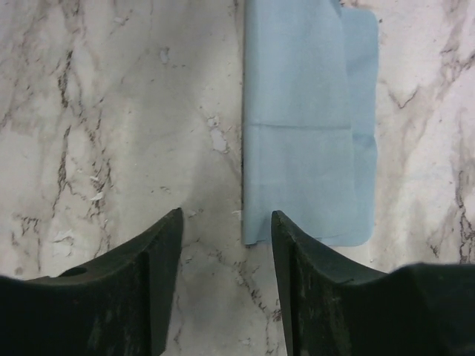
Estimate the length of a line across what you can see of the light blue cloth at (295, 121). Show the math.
True size ~ 7.4 cm
Edge pixels: (244, 121), (374, 123)
Size in pixels = sqrt((374 - 244)**2 + (123 - 121)**2) = 130 px
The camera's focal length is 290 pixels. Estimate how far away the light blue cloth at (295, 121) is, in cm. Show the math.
Distance = focal length * true size / size in pixels = 290 * 7.4 / 130 = 16.5 cm
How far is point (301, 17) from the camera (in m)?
0.162
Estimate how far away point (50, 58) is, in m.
0.152
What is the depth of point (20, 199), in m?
0.148
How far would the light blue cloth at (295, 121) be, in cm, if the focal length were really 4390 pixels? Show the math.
Distance = focal length * true size / size in pixels = 4390 * 7.4 / 130 = 249.9 cm
